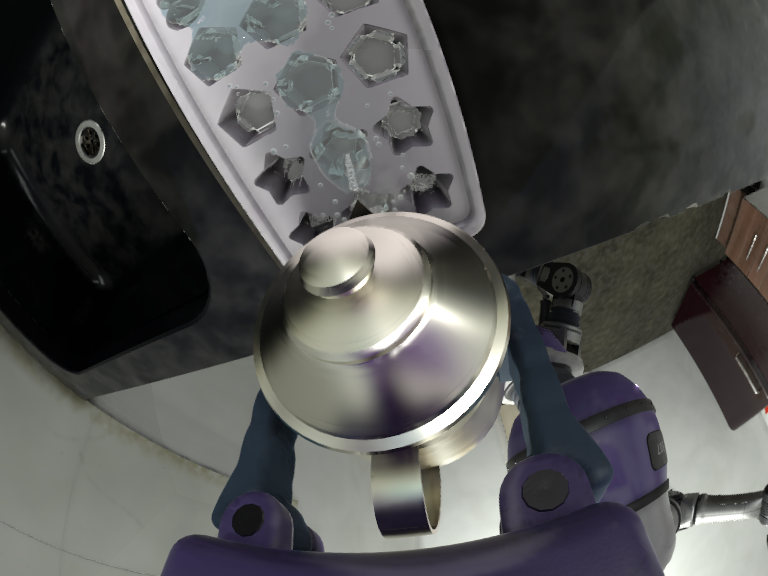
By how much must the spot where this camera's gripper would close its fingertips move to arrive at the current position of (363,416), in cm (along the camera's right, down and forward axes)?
(-1.0, 1.1, -6.7)

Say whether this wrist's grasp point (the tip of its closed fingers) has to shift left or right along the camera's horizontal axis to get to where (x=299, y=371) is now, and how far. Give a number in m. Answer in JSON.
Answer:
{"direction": "left", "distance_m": 0.026}

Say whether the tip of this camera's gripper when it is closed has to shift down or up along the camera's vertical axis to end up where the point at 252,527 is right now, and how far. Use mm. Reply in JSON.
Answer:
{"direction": "down", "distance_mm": 35}

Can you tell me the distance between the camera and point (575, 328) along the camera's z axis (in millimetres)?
830

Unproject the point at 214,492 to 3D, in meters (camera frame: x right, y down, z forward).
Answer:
(-0.435, 0.525, 0.575)

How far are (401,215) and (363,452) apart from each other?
0.252 ft

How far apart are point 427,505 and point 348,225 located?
0.346ft

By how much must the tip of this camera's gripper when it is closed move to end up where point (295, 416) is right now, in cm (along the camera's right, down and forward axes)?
(-2.9, 1.6, -6.0)

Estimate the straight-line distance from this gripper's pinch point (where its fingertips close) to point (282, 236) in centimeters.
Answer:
8.0

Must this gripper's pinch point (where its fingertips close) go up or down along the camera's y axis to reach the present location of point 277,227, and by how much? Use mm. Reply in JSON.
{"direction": "up", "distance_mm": 51}

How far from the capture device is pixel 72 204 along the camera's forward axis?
12.48 inches

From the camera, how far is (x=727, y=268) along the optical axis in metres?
1.273

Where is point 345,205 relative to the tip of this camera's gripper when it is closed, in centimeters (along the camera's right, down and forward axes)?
(-2.4, -6.0, 1.5)

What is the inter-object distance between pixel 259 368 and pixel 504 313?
7.3cm

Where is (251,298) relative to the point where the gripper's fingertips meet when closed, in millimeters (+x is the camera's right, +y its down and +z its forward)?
(-105, -11, 82)

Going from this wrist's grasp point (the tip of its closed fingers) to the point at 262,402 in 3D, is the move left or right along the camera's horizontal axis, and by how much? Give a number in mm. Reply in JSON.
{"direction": "left", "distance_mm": 48}

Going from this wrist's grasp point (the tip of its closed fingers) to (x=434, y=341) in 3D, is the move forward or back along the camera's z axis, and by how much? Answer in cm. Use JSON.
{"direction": "back", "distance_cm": 6.6}

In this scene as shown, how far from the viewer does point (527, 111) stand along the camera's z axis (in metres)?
0.137

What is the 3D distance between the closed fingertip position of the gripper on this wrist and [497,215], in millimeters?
106

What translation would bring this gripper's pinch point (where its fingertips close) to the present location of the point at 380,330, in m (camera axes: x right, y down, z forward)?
(-0.006, -0.009, -0.068)
